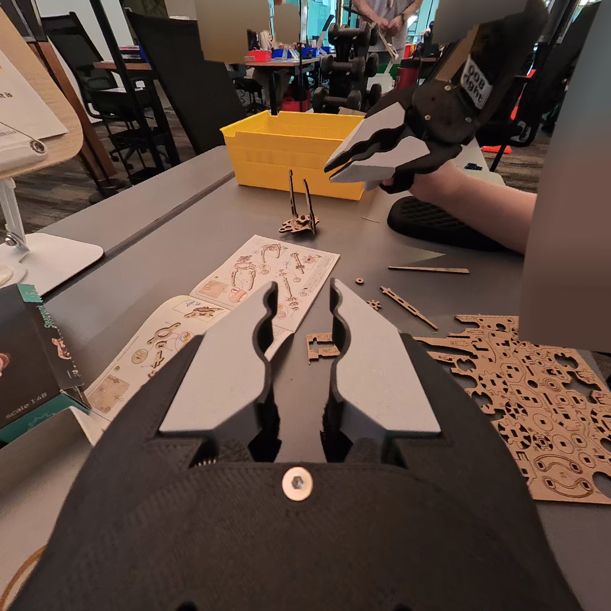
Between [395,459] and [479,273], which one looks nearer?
[395,459]

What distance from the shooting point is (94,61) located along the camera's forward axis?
2.110 meters

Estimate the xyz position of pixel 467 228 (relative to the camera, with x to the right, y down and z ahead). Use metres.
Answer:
(0.243, -0.115, 0.385)

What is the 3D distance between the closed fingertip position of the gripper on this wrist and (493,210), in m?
0.334

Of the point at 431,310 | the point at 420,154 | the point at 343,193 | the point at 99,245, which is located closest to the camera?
the point at 420,154

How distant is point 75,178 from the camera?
8.276ft

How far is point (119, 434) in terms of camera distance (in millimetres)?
63

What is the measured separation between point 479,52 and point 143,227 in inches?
18.67

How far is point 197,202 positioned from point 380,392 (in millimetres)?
529

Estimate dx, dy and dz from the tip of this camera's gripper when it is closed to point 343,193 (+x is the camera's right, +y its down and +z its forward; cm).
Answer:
(7.3, -20.1, 34.2)

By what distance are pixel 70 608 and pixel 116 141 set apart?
2773 millimetres

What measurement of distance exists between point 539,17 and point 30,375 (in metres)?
0.447

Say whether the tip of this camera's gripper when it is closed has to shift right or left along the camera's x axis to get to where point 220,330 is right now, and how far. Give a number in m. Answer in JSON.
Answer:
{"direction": "left", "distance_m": 0.031}

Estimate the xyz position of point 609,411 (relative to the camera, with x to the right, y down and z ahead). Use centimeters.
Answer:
(24.7, 8.7, 20.8)

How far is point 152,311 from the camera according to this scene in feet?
0.955

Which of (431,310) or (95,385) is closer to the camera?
(95,385)

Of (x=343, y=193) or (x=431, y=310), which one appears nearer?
(x=431, y=310)

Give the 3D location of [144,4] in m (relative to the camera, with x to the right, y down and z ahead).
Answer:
(-2.938, -5.496, 4.682)

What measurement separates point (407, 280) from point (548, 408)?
0.182m

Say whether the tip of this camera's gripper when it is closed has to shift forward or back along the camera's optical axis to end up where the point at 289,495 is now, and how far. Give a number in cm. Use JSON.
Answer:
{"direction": "back", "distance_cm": 10.2}

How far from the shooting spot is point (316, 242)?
0.393 metres

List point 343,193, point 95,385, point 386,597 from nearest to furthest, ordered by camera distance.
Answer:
point 386,597 < point 95,385 < point 343,193

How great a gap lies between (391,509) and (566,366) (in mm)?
297

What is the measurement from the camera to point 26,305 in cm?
24.3

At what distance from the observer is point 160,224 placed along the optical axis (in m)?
0.435

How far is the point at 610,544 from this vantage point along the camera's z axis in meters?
0.155

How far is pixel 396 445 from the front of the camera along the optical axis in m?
0.060
